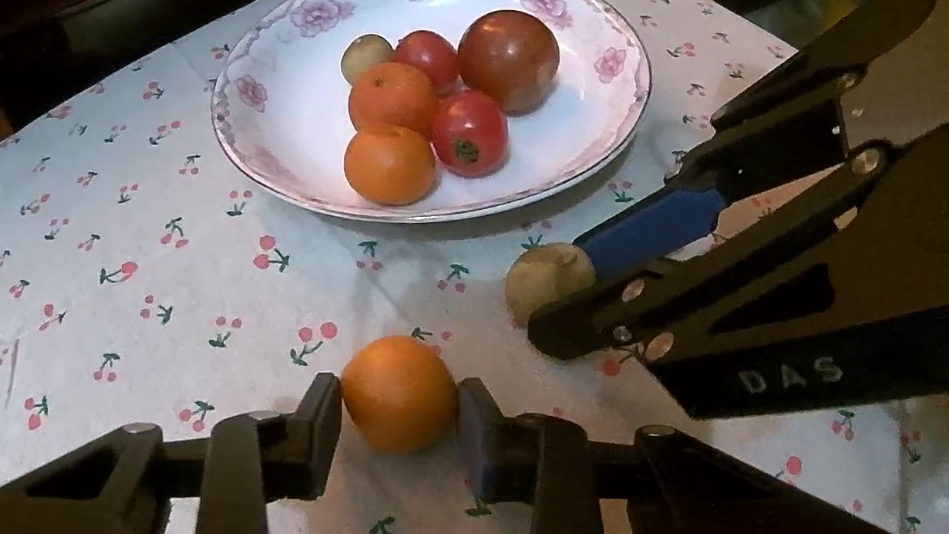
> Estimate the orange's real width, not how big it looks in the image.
about 2.9 centimetres
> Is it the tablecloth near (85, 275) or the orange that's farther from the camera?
the tablecloth
